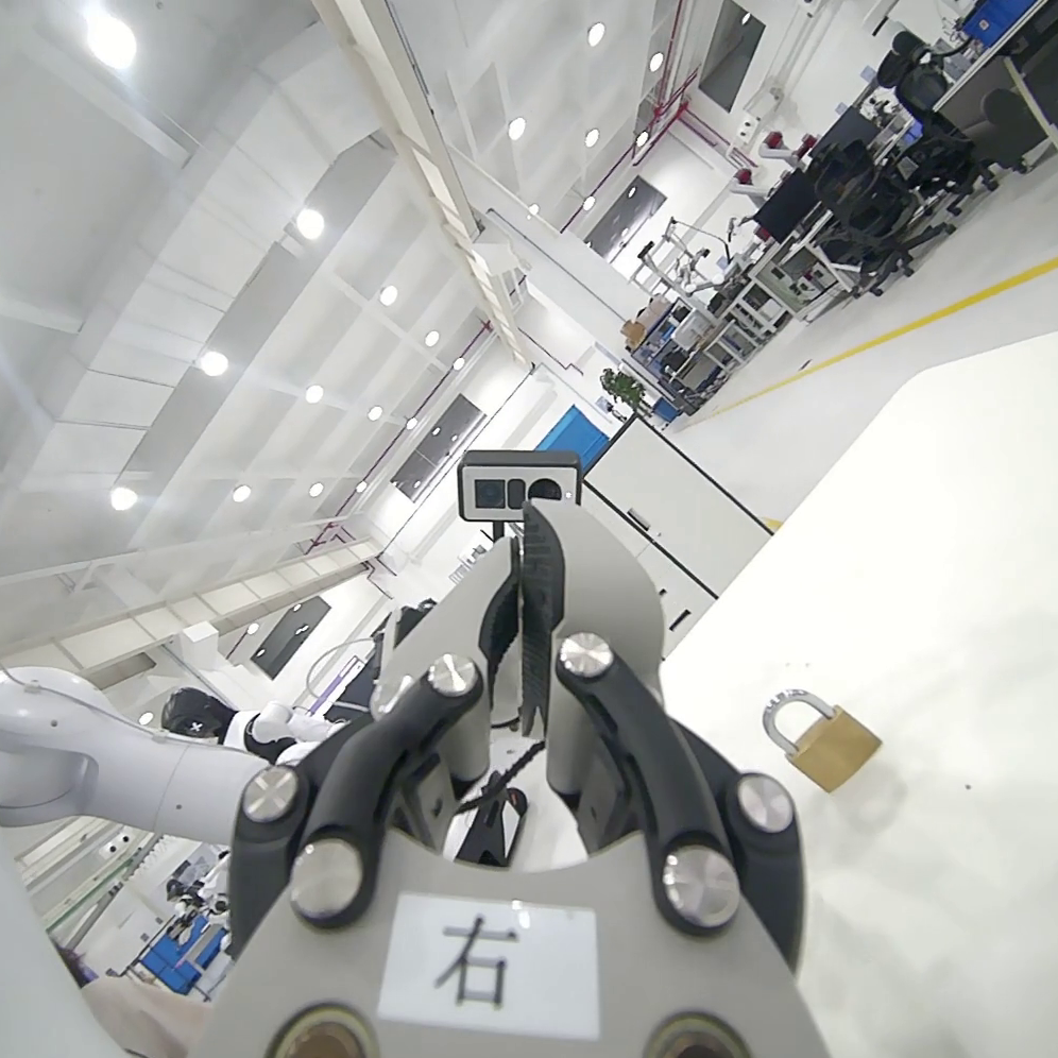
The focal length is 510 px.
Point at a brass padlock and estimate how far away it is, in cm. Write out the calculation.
Location: (830, 743)
Edges: (791, 763), (839, 706)
Size in the image = sqrt((839 - 791)**2 + (763 - 706)**2) = 75 px
Actual size ~ 4.3 cm
Distance = focal length * actual size / size in the image = 510 * 4.3 / 75 = 29.2 cm
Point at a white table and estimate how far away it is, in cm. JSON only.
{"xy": [980, 513], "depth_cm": 32.8}
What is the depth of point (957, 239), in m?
2.937
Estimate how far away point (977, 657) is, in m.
0.262
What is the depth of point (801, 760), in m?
0.292
